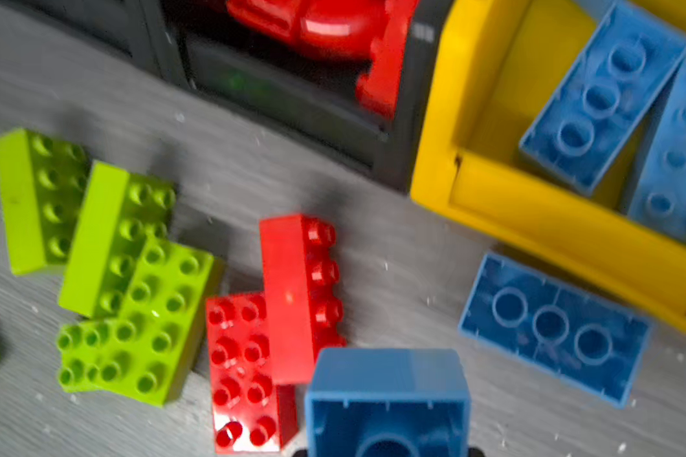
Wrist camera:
The camera is separated from the yellow bin by 5.9 inches.
The physical width of the loose blue brick at [553, 327] comes out to 1.3 inches.
The loose blue brick at [553, 327] is at a depth of 6.6 inches.
The distance between the camera and the held blue brick at [386, 401] comes out to 3.3 inches.
